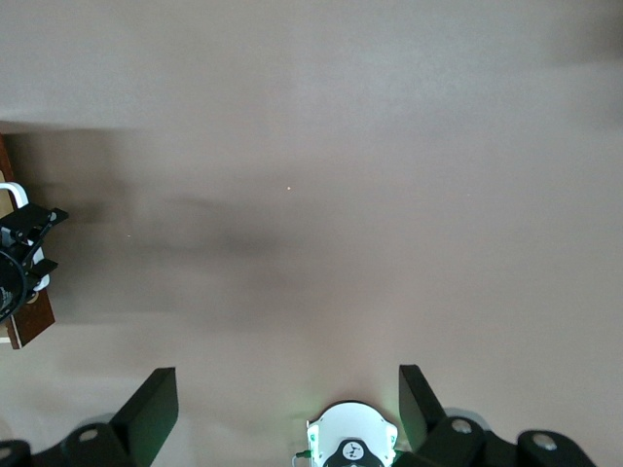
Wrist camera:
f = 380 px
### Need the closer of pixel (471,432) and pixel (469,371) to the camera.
pixel (471,432)

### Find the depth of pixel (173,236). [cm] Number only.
69.6

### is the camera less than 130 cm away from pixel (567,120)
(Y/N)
Y

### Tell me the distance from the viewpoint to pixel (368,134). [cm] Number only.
61.5

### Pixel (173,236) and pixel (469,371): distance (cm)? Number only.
62.5

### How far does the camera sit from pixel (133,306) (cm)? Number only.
75.0

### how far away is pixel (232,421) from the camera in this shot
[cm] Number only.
81.9

